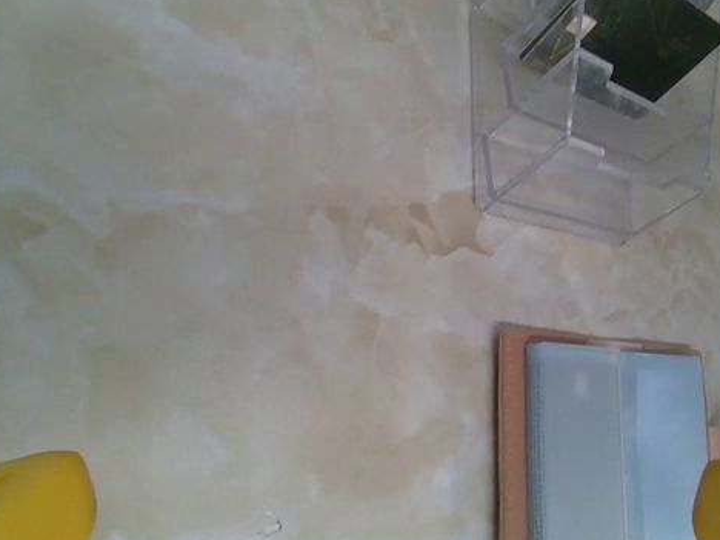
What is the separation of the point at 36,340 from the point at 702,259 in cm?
34.9

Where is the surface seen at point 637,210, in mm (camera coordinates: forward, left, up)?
(310, -146, 31)

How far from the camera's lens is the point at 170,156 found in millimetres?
180

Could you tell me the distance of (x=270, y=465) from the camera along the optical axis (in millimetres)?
184

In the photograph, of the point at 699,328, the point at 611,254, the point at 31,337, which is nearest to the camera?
the point at 31,337

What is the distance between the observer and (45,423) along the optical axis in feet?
0.502

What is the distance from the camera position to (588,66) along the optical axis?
0.223 meters

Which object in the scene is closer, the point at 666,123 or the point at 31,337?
the point at 31,337

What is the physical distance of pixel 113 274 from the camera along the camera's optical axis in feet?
0.547

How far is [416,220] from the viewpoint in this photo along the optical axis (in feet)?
0.754

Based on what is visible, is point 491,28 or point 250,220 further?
point 491,28

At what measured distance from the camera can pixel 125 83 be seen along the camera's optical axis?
17.5 centimetres

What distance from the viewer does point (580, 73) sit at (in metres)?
0.226

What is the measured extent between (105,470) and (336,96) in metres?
0.140

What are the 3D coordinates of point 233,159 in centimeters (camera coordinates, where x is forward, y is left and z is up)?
(19.1, 3.9, 3.5)

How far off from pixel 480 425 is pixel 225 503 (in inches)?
4.09

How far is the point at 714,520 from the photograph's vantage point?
0.087m

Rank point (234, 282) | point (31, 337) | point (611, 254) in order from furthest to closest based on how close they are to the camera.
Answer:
point (611, 254), point (234, 282), point (31, 337)

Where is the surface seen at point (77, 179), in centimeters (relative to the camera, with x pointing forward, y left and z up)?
(16.5, 7.6, 2.4)

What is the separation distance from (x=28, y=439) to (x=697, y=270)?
34.4 centimetres

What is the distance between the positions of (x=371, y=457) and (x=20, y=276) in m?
0.119

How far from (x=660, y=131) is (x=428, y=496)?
24.9cm
